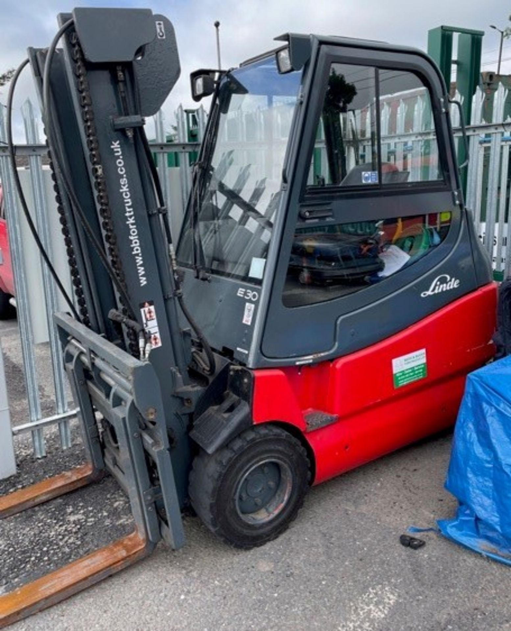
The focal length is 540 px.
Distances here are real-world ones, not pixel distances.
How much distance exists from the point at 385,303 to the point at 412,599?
1.37 m

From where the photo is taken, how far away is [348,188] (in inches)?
104

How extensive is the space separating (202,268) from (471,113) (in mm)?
3058

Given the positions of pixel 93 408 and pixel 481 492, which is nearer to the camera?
pixel 481 492

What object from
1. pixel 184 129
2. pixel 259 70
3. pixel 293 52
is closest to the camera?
pixel 293 52

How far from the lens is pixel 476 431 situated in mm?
2537

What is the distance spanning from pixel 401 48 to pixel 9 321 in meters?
6.17

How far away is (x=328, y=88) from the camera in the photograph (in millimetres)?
2455

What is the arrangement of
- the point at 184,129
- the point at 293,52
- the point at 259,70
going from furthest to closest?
the point at 184,129, the point at 259,70, the point at 293,52

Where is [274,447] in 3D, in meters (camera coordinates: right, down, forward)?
(0.09, 0.62, 2.54)

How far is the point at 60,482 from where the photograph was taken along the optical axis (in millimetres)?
3035

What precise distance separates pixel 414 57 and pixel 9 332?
5.63m

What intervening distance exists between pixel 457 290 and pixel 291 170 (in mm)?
1333

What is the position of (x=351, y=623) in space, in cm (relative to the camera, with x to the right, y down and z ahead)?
(39, 126, 220)

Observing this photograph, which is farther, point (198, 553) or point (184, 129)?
point (184, 129)

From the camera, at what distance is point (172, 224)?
3.86 metres

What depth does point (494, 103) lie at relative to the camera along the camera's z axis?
3961 millimetres

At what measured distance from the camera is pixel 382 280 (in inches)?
112

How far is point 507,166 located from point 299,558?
3169mm

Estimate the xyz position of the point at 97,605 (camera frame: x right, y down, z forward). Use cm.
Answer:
(-68, 124, 231)

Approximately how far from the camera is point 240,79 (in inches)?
110

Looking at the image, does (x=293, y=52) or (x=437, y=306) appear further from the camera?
(x=437, y=306)

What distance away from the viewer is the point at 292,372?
2.61 metres
